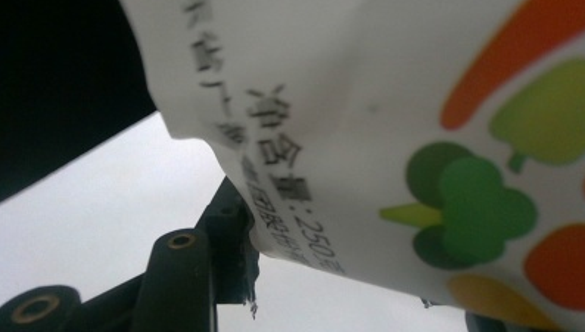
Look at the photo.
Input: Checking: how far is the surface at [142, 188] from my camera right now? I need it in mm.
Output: 307 mm
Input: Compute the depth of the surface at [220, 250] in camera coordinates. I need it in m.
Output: 0.082 m
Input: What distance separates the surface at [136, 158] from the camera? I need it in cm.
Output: 35.7 cm
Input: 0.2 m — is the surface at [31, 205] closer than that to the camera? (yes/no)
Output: No
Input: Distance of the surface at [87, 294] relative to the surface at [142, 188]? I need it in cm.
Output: 11.6 cm
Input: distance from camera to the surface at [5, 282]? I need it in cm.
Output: 22.7 cm
